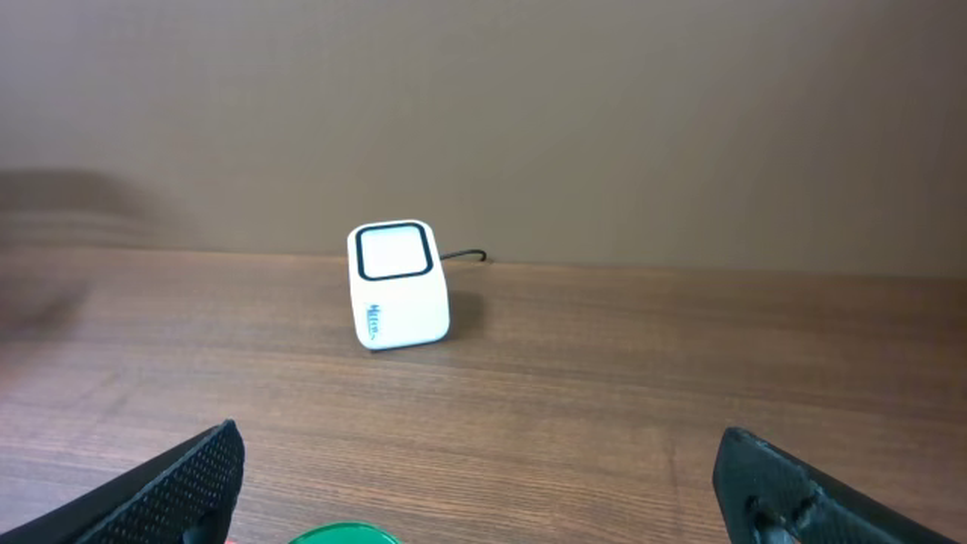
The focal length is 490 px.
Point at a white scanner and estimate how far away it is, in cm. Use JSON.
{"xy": [398, 284], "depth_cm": 46.7}
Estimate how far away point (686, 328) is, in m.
0.493
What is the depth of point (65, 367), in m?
0.467
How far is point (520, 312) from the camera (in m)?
0.537
